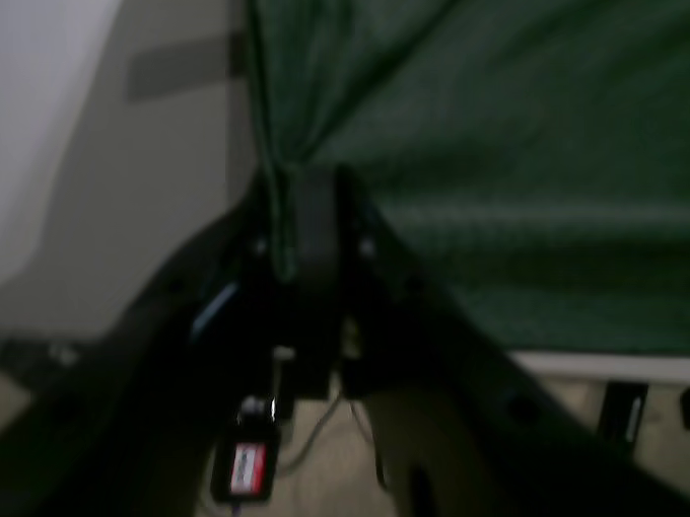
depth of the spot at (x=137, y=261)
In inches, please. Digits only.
5.9
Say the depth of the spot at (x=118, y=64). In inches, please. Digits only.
5.5
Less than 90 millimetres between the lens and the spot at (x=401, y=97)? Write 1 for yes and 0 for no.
0
